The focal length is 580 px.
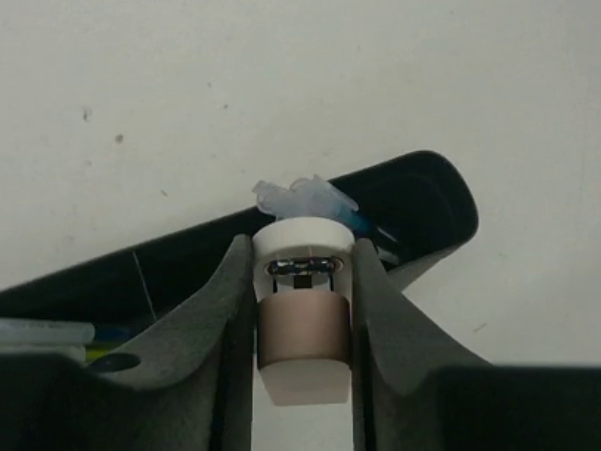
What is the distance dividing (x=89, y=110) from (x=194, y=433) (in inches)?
13.40

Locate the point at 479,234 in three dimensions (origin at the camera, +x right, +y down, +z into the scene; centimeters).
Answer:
(11.9, 0.6, 37.7)

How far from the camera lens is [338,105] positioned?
1.304ft

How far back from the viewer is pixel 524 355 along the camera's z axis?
352 millimetres

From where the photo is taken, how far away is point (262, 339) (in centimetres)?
12.0

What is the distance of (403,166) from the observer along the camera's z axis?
276mm

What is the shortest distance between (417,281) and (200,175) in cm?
15.1

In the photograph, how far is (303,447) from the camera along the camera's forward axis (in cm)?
31.8

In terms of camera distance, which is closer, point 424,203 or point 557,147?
point 424,203

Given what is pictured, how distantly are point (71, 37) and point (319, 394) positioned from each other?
0.34 metres

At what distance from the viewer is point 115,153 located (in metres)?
0.36

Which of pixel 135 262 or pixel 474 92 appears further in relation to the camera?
pixel 474 92

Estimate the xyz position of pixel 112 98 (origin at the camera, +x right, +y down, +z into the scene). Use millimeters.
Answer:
(-121, -83, 375)

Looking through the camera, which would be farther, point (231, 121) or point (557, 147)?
point (557, 147)

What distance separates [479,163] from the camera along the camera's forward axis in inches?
15.61

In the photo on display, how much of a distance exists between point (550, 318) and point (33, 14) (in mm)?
397

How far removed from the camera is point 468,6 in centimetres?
44.8

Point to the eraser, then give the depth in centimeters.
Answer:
(303, 321), 12.2 centimeters
